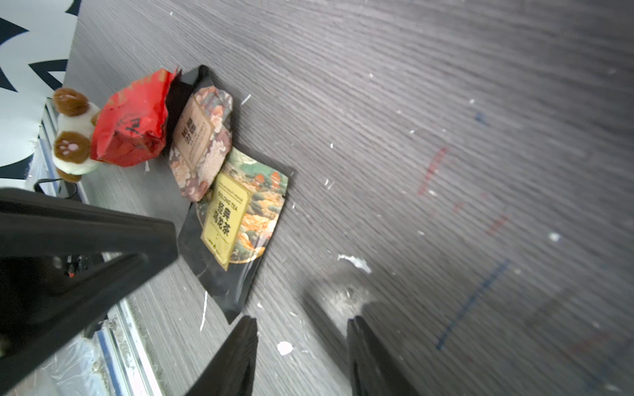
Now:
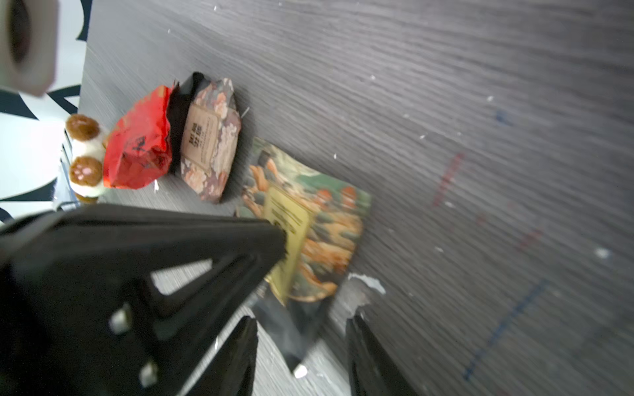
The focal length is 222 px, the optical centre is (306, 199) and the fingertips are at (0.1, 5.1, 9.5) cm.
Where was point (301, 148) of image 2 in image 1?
[300, 136]
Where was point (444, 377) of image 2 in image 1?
[419, 347]
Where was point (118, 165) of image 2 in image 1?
[109, 140]
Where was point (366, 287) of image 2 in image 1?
[354, 268]
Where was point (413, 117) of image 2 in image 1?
[405, 114]
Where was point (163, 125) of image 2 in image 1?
[161, 112]
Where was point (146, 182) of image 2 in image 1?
[136, 162]
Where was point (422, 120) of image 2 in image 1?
[412, 117]
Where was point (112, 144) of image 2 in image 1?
[103, 118]
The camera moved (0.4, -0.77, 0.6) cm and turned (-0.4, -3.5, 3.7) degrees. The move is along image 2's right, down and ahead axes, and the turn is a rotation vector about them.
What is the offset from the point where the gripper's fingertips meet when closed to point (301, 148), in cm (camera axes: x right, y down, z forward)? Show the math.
Same point in image 1: (300, 136)
Lens distortion: small, but non-square pixels can throw off triangulation
Depth ≈ 10.9 cm
Right of the camera = (x - centre x) · depth / focal length = (301 - 306) · 10.9 / 222 = -0.2 cm
Down from the camera = (y - centre y) · depth / focal length = (148 - 199) · 10.9 / 222 = -2.5 cm
Offset = (right, down, depth) - fingertips = (-0.2, -2.5, 10.9) - (0.1, 5.1, 9.5) = (-0.3, -7.6, 1.4) cm
Is that point where the fingertips would close? no
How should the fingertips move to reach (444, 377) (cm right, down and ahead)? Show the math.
Same point in image 1: (419, 347)
Lens distortion: small
Corrected for the turn = (419, 347) rotated by (0.4, 3.5, -3.7) degrees = (446, 342)
Shift in y = 342 - 377 = -35 px
Pixels from centre = 342 - 199 = 143 px
Depth = (focal length · move down - pixels from centre · move ahead) / shift = (222 · (-0.77) - 143 · 0.6) / (-35) = (-170.94 - 85.8) / (-35) = -256.74 / (-35) = 7.3 cm
Right of the camera ≈ 4.6 cm
Down from the camera ≈ 5.5 cm
Offset = (right, down, depth) - fingertips = (4.6, 5.5, 7.3) - (0.1, 5.1, 9.5) = (4.5, 0.4, -2.2) cm
Is that point where the fingertips would close? maybe
